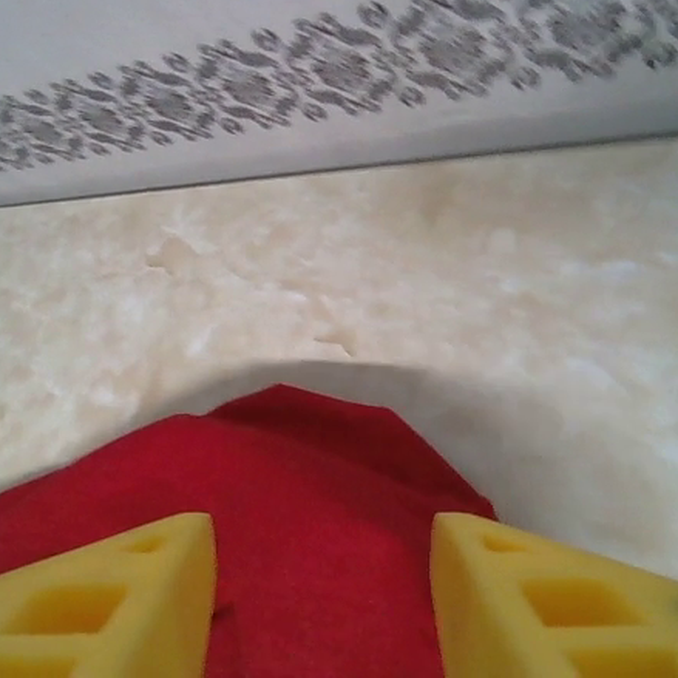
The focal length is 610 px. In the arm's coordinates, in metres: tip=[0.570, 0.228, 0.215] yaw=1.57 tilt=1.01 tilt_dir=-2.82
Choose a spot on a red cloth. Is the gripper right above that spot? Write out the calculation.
Red cloth: at (322, 491)
Going straight down, the gripper lands at: (533, 594)
Offset right in the image ≈ -0.080 m
Offset up in the image ≈ 0.044 m
Image right, in the arm's axes = (cos(yaw), sin(yaw)) = (cos(1.57), sin(1.57)) = (0.001, 1.000)
Image up, in the arm's axes = (-sin(yaw), cos(yaw)) = (-1.000, 0.001)
Move = offset right × image right + offset up × image up = -0.080 × (0.001, 1.000) + 0.044 × (-1.000, 0.001) = (-0.044, -0.080) m
Goal = tip + move = (0.570, 0.228) + (-0.044, -0.080) = (0.526, 0.148) m
Distance to move = √((-0.044)² + (-0.080)²) = 0.091 m
Lined up (within 0.02 m)? 0.091 ≥ 0.02, so no
